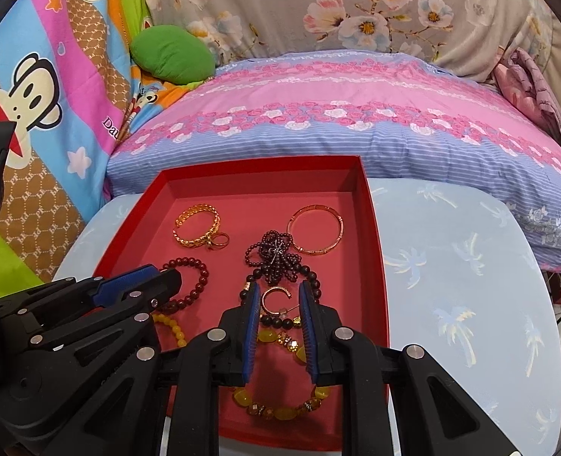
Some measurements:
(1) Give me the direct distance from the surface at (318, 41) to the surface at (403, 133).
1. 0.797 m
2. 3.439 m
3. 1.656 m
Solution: 1
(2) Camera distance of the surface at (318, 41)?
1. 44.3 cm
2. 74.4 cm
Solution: 2
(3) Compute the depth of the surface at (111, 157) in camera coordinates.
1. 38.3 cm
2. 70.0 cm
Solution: 1
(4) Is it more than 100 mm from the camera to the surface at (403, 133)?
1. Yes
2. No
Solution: 1
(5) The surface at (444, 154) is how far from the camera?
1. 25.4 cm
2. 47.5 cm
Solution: 1
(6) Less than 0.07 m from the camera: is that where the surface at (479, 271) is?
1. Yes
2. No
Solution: 2
